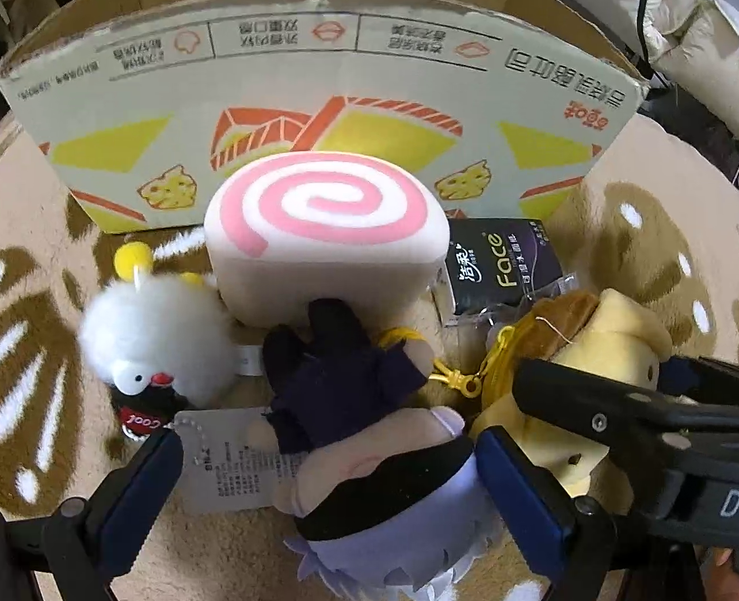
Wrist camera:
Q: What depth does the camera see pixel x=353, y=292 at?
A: 11.5 centimeters
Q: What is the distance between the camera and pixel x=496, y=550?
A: 12.3 centimeters
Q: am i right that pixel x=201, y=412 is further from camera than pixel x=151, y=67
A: yes
